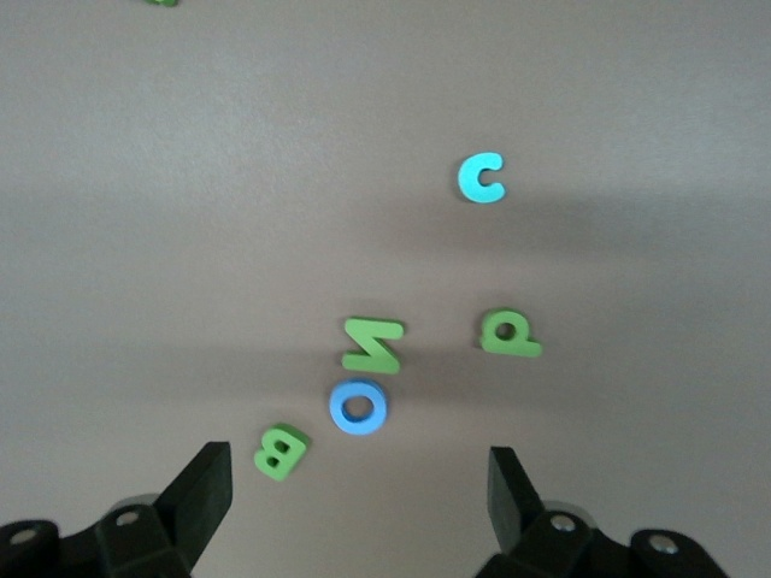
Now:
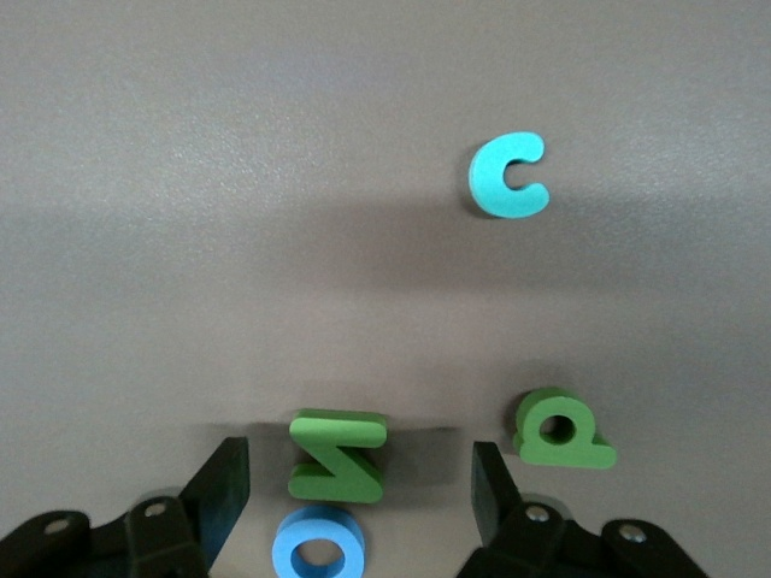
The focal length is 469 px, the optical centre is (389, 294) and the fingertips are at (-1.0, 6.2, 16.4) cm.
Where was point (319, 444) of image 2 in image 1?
[361, 335]
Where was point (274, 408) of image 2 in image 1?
[332, 313]
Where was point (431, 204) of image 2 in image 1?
[435, 192]
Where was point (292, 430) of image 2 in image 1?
[345, 326]
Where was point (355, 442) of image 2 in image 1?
[384, 335]
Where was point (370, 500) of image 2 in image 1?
[392, 372]
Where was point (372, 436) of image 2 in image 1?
[394, 331]
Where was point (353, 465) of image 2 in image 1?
[381, 349]
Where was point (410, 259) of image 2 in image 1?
[420, 225]
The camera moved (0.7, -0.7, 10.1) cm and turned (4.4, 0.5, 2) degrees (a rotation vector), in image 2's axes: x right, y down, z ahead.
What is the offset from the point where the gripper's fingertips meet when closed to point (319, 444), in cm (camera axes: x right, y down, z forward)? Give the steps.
Match in image 1: (361, 335)
Lens distortion: small
With the camera's turn undone = (361, 335) rotated by (-4.4, -0.5, -2) degrees = (359, 373)
Shift in y = 373 - 444 = -71 px
Pixels from centre = 373 - 294 = 79 px
Depth = (focal length · move down - pixels from centre · move ahead) / shift = (469 · (-0.7) - 79 · 10.1) / (-71) = (-328.3 - 797.9) / (-71) = -1126.2 / (-71) = 15.9 cm
Right of the camera = (x - centre x) · depth / focal length = (319 - 389) · 15.9 / 469 = -2.4 cm
Down from the camera = (y - centre y) · depth / focal length = (444 - 294) · 15.9 / 469 = 5.1 cm
Offset = (right, down, depth) - fingertips = (-2.4, 5.1, 15.9) - (-1.0, 6.2, 16.4) = (-1.4, -1.1, -0.5) cm
Between the fingers? maybe
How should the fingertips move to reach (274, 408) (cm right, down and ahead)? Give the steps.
Match in image 1: (332, 313)
Lens distortion: small
With the camera's turn undone = (332, 313) rotated by (-4.4, -0.5, -2) degrees = (329, 351)
Shift in y = 351 - 408 = -57 px
Pixels from centre = 351 - 294 = 57 px
Depth = (focal length · move down - pixels from centre · move ahead) / shift = (469 · (-0.7) - 57 · 10.1) / (-57) = (-328.3 - 575.7) / (-57) = -904 / (-57) = 15.9 cm
Right of the camera = (x - centre x) · depth / focal length = (274 - 389) · 15.9 / 469 = -3.9 cm
Down from the camera = (y - centre y) · depth / focal length = (408 - 294) · 15.9 / 469 = 3.9 cm
Offset = (right, down, depth) - fingertips = (-3.9, 3.9, 15.9) - (-1.0, 6.2, 16.4) = (-2.9, -2.3, -0.5) cm
Between the fingers? no
